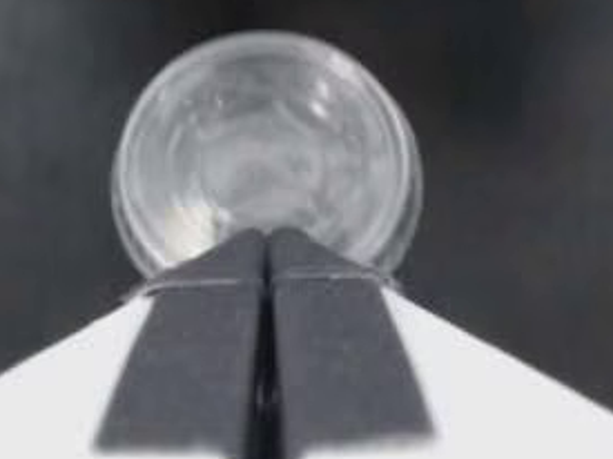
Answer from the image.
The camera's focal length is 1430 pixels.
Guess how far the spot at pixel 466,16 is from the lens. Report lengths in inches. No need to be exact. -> About 10in.
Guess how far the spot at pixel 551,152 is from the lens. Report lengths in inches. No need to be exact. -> About 9in.
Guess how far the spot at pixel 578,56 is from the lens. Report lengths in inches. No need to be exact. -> About 10in.
